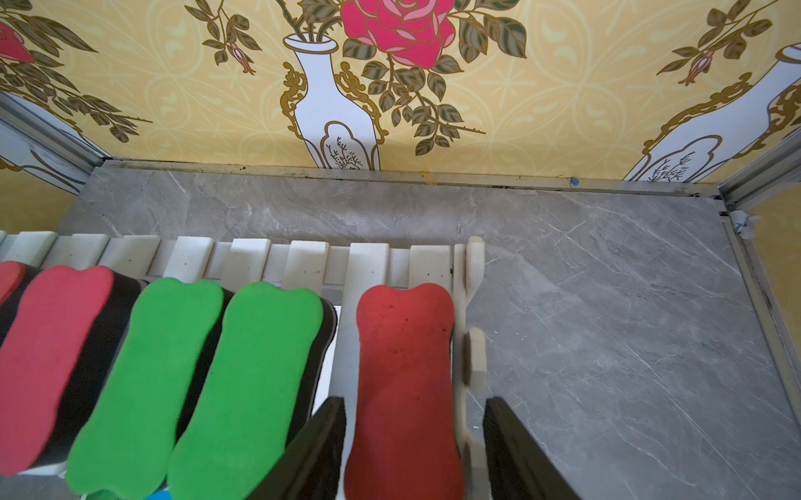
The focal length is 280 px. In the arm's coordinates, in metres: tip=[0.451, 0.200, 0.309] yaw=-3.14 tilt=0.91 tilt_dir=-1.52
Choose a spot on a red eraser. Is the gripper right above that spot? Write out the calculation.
Red eraser: pixel (404, 368)
Where the gripper would land: (410, 412)
Error right in the picture ≈ -0.001 m
Error up in the picture ≈ 0.012 m
Picture right, in the arm's axes = (cos(yaw), sin(yaw)) = (cos(-3.14), sin(-3.14)) = (-1.000, -0.002)
Picture up, in the arm's axes = (-sin(yaw), cos(yaw)) = (0.002, -1.000)
Move = error right × picture right + error up × picture up = -0.001 × (-1.000, -0.002) + 0.012 × (0.002, -1.000) = (0.001, -0.012) m
Goal = tip + move = (0.451, 0.200) + (0.001, -0.012) = (0.452, 0.188) m
Distance to move = √(0.001² + (-0.012)²) = 0.012 m
Lined up (within 0.02 m)? 0.012 < 0.02, so yes
